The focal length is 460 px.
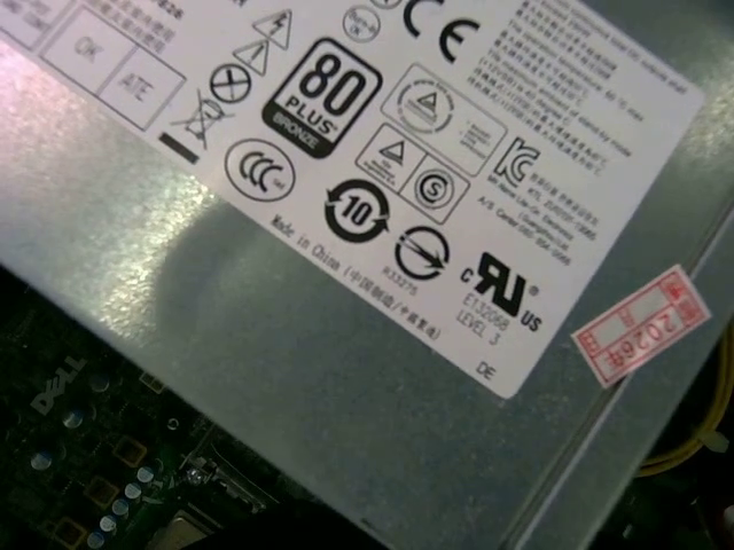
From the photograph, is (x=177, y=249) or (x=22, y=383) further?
(x=22, y=383)

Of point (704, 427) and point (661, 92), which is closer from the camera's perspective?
point (661, 92)

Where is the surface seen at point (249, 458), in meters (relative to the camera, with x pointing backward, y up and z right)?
(-0.182, -0.072, -0.048)

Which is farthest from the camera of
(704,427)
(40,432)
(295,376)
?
(40,432)

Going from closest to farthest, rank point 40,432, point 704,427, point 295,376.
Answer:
1. point 295,376
2. point 704,427
3. point 40,432

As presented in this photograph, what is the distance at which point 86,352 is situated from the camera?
18.1cm

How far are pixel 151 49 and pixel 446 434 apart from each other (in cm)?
5.2

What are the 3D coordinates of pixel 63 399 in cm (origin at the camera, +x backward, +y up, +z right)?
(-17.9, -4.7, -12.1)

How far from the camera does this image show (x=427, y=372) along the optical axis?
48mm

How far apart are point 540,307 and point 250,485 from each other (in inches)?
6.52

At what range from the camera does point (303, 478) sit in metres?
0.047

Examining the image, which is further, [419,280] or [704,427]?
[704,427]

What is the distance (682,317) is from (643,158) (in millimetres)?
19

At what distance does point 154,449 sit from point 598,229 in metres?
0.184

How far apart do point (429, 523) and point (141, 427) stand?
168mm

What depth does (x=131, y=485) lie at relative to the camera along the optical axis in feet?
0.558

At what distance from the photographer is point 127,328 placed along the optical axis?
0.153 ft

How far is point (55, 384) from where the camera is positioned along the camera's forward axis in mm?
179

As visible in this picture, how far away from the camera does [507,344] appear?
4.9 centimetres

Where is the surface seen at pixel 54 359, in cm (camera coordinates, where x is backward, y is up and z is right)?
(-18.0, -3.2, -12.6)

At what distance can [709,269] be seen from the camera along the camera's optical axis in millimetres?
51

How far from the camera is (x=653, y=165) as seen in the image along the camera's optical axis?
2.02 inches
